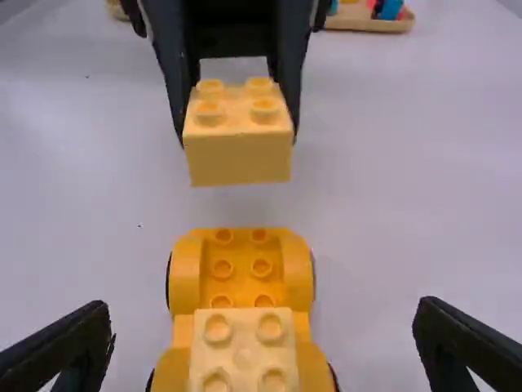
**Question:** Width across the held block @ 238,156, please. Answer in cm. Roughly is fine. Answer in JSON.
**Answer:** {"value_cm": 3}

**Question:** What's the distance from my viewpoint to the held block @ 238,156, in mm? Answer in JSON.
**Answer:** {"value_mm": 98}

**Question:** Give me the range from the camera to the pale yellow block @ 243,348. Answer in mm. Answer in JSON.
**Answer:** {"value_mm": 99}

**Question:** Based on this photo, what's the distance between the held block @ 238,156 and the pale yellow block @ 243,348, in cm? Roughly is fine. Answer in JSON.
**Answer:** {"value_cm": 6}

